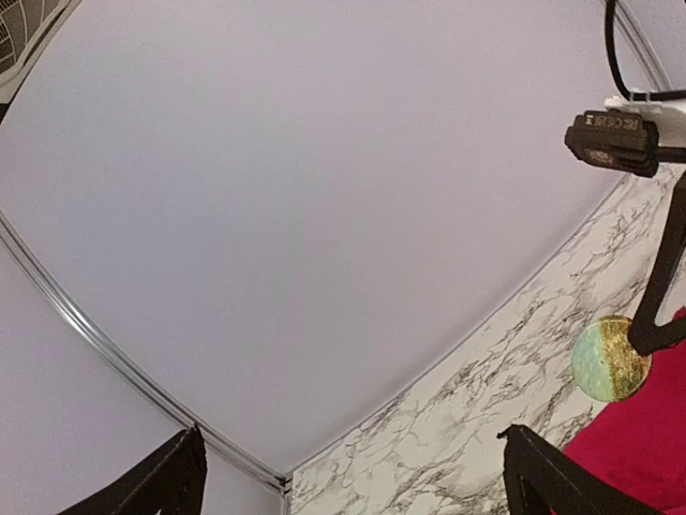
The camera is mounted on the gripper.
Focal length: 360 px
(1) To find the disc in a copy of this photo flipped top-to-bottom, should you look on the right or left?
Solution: Right
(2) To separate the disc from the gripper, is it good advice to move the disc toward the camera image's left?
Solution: No
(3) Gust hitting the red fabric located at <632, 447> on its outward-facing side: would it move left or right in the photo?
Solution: Left
